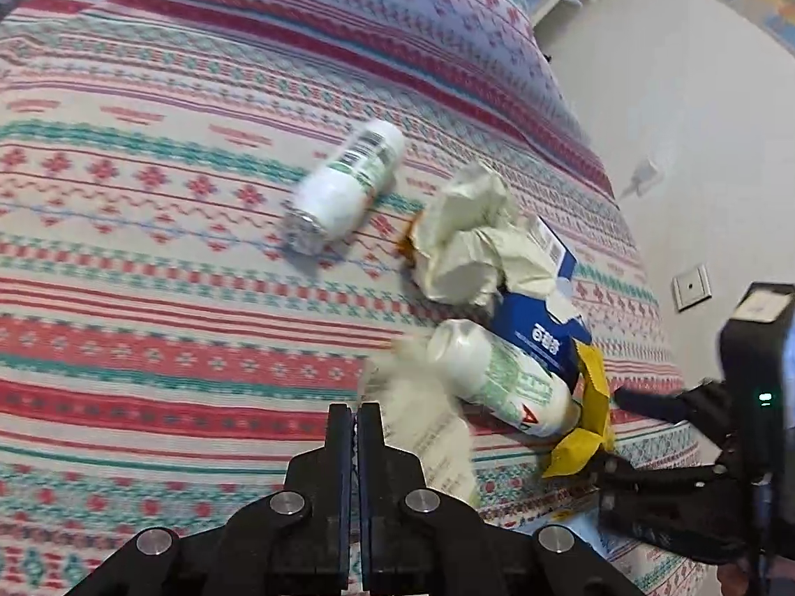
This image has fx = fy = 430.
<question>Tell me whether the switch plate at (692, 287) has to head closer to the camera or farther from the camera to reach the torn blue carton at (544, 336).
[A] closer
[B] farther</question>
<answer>A</answer>
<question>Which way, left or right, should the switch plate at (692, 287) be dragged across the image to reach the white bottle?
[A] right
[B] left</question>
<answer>B</answer>
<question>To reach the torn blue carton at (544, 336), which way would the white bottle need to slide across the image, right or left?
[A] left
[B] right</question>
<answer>B</answer>
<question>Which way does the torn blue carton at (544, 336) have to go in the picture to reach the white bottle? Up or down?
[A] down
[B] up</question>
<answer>B</answer>
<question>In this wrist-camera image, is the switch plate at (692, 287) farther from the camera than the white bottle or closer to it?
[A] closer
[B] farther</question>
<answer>B</answer>
